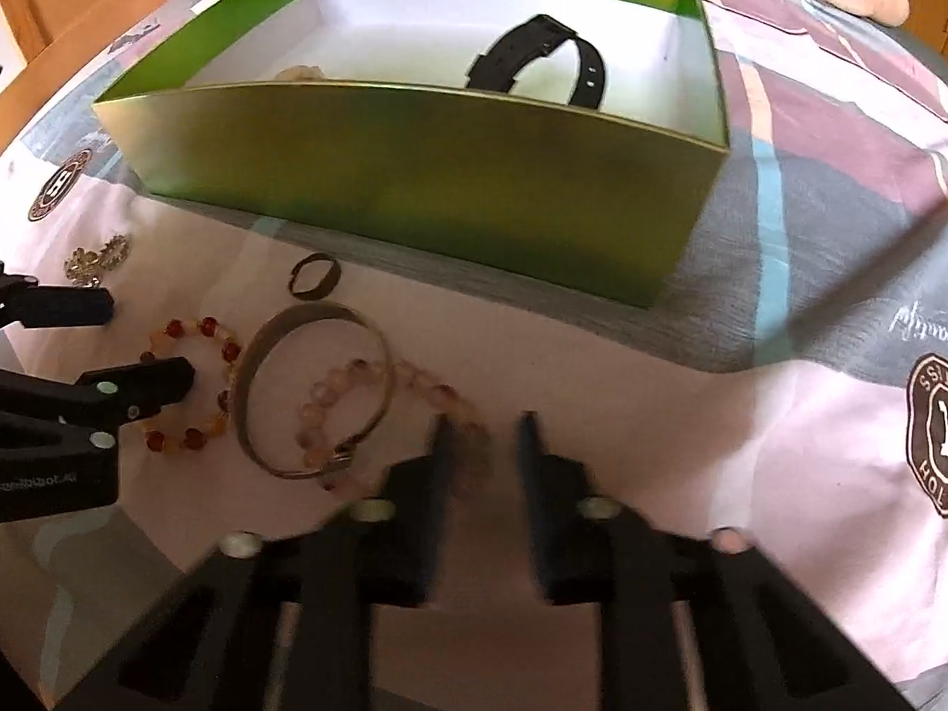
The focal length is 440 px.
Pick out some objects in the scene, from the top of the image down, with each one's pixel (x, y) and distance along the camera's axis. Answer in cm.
1. black watch: [497, 70]; 13.2 cm
2. metal ring: [333, 276]; 15.7 cm
3. red and yellow bead bracelet: [193, 438]; 12.4 cm

